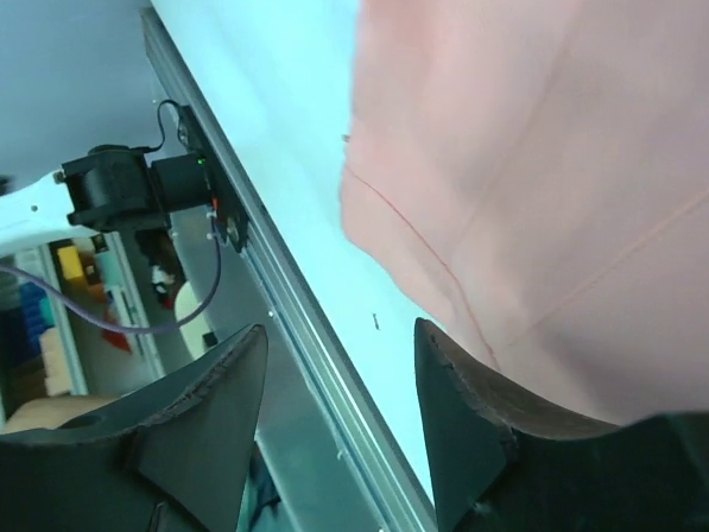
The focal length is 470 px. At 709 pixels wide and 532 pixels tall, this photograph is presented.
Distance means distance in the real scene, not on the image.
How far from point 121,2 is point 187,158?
30.1 centimetres

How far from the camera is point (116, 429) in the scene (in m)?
0.068

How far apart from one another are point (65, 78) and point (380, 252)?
2.230ft

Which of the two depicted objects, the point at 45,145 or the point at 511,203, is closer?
the point at 511,203

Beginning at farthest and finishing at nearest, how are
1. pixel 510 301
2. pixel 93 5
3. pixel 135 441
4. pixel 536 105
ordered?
pixel 93 5 > pixel 510 301 > pixel 536 105 > pixel 135 441

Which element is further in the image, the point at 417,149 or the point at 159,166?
the point at 159,166

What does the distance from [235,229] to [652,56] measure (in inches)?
17.67

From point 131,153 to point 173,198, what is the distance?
64mm

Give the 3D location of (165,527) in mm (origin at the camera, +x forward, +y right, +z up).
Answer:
(68, -28, -39)

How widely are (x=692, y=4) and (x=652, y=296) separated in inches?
2.96

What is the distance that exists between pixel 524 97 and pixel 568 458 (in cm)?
13.4

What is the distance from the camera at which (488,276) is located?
18.8cm

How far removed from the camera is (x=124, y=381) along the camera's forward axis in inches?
124.03

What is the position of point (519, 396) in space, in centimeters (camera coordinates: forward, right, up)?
(8.4, 3.0, -2.4)

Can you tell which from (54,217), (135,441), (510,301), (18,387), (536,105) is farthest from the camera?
(18,387)

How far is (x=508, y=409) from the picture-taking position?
0.076m

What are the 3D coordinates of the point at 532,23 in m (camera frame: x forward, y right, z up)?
(0.138, 0.053, 0.073)

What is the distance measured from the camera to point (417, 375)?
136 mm

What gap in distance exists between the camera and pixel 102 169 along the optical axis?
1.542 ft

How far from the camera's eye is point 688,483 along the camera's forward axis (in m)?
0.030

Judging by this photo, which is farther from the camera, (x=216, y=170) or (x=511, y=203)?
(x=216, y=170)

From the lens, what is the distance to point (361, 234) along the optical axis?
0.871 ft

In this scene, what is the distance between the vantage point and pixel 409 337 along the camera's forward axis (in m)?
0.268
